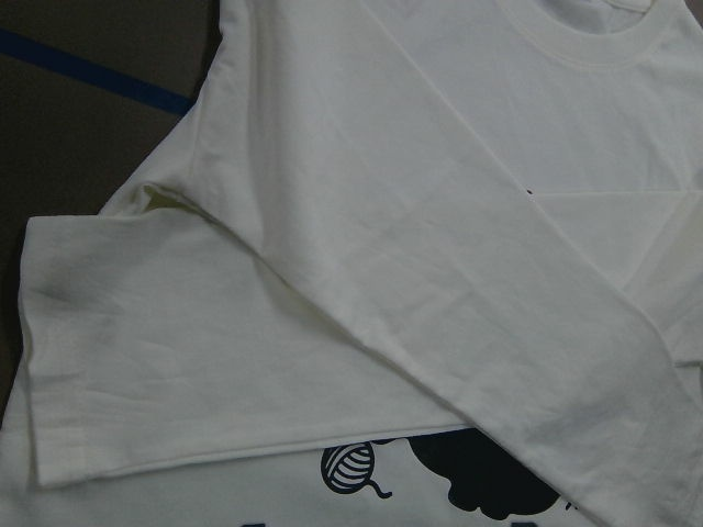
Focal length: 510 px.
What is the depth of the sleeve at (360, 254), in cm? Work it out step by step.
Real size ≈ 33.0 cm
Edge pixels: (29, 230), (598, 272)
Size in the image = √((598 - 29)² + (272 - 230)²) = 571 px
Depth = focal length × real size / size in the image = 510 × 33.0 / 571 = 29.5 cm
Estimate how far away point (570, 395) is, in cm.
33.2
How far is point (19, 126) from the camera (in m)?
0.216
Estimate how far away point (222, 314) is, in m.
0.247
